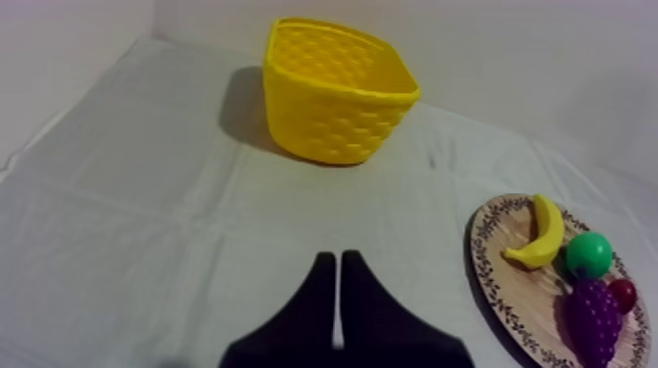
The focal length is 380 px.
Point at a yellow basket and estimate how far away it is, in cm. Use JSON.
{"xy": [341, 88], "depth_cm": 38.8}
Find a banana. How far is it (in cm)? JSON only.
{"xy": [538, 253], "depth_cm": 40.2}
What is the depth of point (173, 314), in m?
0.28
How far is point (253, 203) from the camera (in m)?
0.39
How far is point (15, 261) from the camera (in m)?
0.25
